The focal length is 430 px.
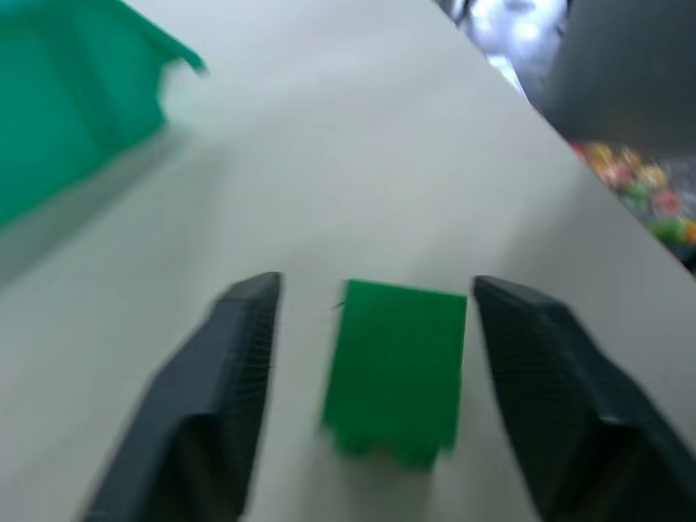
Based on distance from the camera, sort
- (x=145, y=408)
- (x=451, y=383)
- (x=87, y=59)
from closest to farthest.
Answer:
(x=145, y=408) < (x=451, y=383) < (x=87, y=59)

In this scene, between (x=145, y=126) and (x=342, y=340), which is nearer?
(x=342, y=340)

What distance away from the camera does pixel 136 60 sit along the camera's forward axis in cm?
18.6

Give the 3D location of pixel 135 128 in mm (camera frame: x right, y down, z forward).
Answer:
(-102, -64, 205)

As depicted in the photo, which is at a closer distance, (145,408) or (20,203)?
(145,408)

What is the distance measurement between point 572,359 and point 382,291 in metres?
0.047

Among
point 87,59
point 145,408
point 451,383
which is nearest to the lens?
point 145,408

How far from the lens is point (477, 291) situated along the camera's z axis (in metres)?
0.103

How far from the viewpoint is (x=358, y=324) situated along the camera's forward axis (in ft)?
0.331

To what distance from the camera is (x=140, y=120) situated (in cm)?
20.4

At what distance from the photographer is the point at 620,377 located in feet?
0.213

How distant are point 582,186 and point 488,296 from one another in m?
0.129

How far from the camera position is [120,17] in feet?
0.559

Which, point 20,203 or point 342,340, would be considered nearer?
point 342,340

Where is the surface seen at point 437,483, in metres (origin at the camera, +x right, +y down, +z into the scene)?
(0.022, 0.053, 0.103)

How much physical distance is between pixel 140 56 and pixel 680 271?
23.7 centimetres

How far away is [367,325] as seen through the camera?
10.1 cm

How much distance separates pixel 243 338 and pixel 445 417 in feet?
0.155

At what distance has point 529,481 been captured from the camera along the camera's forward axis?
7.6 centimetres

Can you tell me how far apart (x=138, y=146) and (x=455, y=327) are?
0.192 meters

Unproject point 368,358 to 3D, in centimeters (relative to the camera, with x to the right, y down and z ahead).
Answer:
(0.5, 2.2, 9.7)

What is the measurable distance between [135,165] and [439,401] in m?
0.195

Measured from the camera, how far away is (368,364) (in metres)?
0.096
